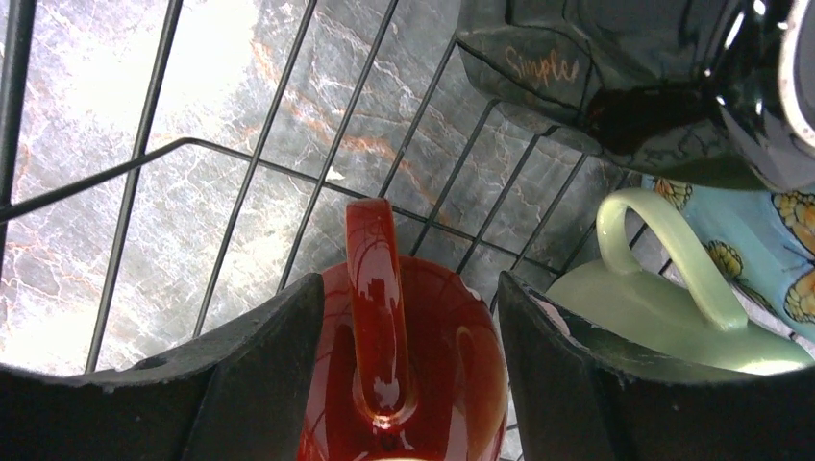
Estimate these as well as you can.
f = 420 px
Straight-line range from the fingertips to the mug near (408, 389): 4 centimetres.
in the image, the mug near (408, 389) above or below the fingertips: Below.
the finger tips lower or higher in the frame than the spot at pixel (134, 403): Higher.
